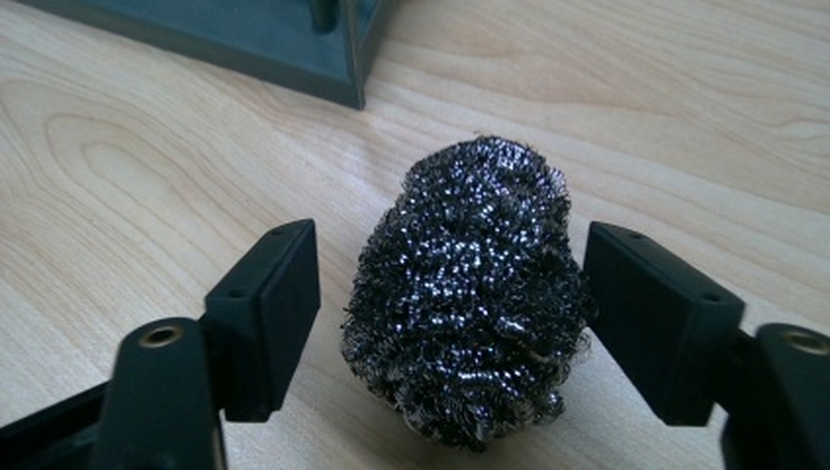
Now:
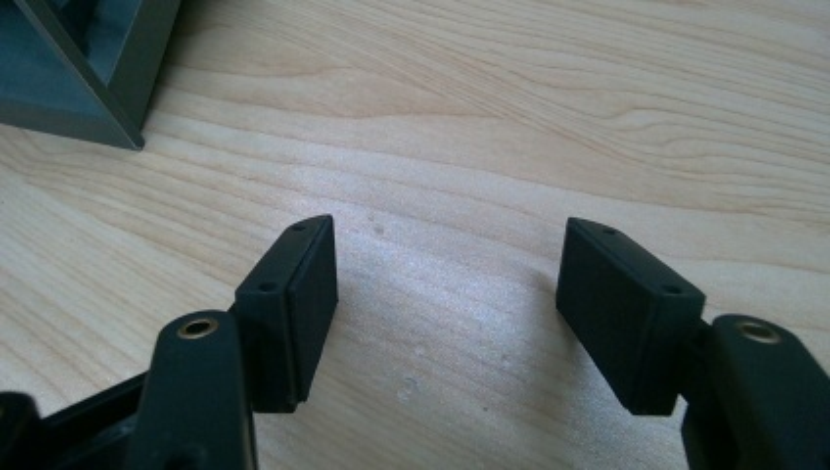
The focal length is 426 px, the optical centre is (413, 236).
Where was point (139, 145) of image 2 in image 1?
[362, 106]
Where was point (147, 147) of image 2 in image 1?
[367, 108]
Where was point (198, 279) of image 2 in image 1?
hidden
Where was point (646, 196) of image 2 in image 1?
[806, 202]
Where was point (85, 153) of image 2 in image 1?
[317, 108]
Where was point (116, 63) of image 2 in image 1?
[363, 36]
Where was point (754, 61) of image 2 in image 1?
out of view
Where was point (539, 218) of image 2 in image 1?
[706, 210]
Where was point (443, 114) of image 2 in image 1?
[621, 107]
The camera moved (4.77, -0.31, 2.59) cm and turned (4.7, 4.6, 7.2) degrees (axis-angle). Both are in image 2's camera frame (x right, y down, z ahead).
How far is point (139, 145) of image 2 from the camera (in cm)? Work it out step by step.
Same point in image 1: (362, 106)
Lens distortion: small
Corrected for the turn = (362, 106) rotated by (-4.7, -4.6, -7.2) degrees = (315, 151)
Disparity in x = 315 - 139 = 176 px
Pixels from centre = 315 - 413 = -98 px
Depth = (focal length * move right - pixels from centre * move ahead) / disparity = (426 * 4.77 - (-98) * 2.59) / 176 = (2032.02 - (-253.82)) / 176 = 2285.84 / 176 = 13.0 cm
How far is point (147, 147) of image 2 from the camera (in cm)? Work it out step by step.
Same point in image 1: (367, 108)
Lens distortion: small
Corrected for the turn = (367, 108) rotated by (-4.7, -4.6, -7.2) degrees = (320, 153)
Disparity in x = 320 - 147 = 173 px
Pixels from centre = 320 - 413 = -93 px
Depth = (focal length * move right - pixels from centre * move ahead) / disparity = (426 * 4.77 - (-93) * 2.59) / 173 = (2032.02 - (-240.87)) / 173 = 2272.89 / 173 = 13.1 cm
